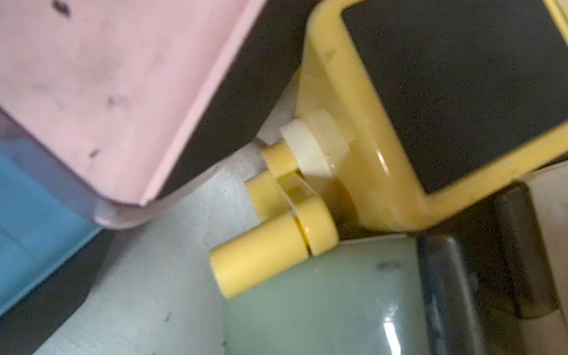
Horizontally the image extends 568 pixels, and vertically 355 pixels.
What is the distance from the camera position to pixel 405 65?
3.35 inches

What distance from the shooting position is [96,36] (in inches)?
2.86

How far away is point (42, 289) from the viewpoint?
9.7cm

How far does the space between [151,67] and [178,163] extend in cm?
1.7

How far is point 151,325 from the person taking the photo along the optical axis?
144 millimetres

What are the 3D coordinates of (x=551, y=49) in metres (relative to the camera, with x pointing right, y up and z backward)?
(0.062, 0.027, -0.091)

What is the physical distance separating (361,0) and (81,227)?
7.4cm

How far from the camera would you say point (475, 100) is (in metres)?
0.086

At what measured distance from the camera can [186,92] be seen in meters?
0.072

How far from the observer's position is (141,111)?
7.4 cm

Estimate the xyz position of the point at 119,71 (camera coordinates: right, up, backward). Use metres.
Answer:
(-0.026, 0.016, -0.073)

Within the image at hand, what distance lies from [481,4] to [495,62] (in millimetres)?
13

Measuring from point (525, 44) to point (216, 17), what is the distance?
0.069m

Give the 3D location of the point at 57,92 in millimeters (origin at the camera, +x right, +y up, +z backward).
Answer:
(-37, 14, -77)

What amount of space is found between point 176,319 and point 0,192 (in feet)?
0.228

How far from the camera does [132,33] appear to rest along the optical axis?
7.1 cm

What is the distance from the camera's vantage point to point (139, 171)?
0.254 feet

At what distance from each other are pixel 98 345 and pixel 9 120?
80mm
